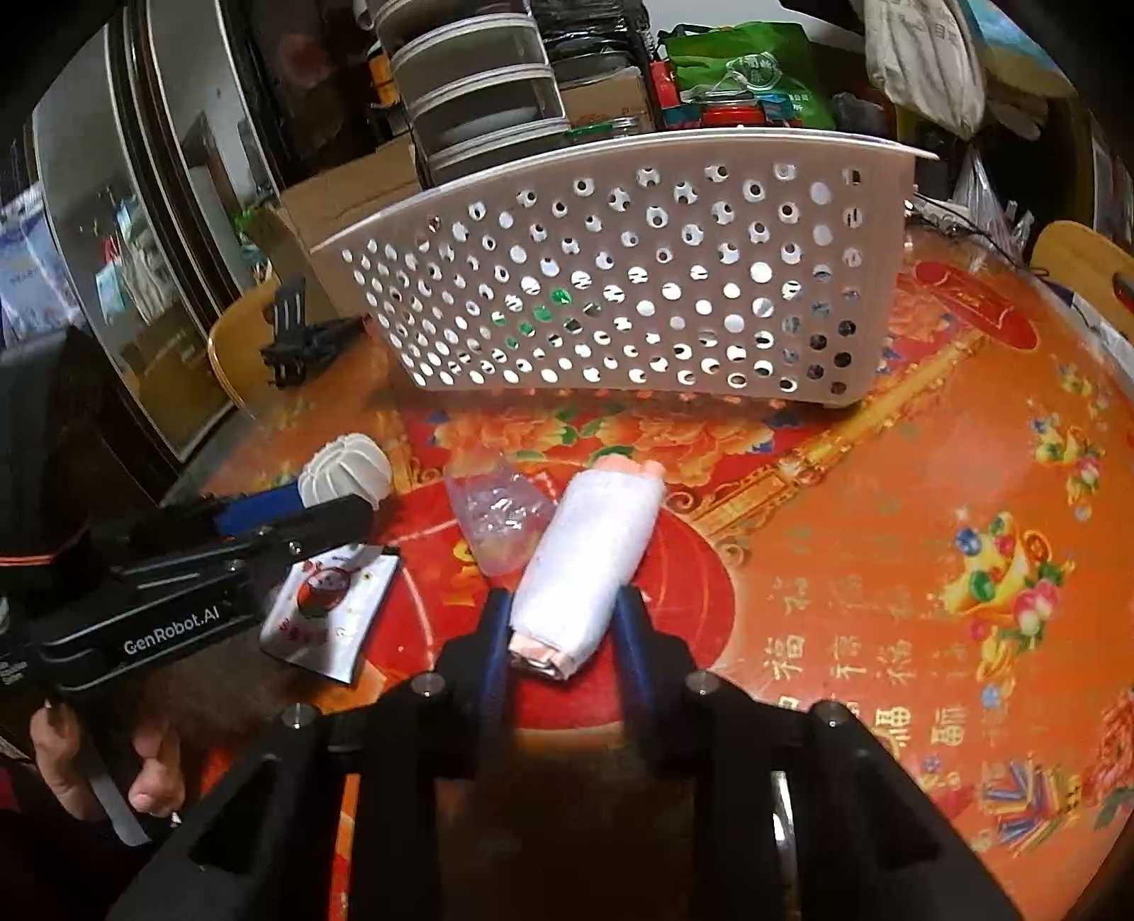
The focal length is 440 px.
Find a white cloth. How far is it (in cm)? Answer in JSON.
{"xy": [592, 545], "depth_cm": 12.4}
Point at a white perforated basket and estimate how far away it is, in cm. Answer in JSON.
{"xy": [722, 260], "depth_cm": 13.2}
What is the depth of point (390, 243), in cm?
17.1
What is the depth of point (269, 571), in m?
0.119
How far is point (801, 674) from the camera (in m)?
0.109
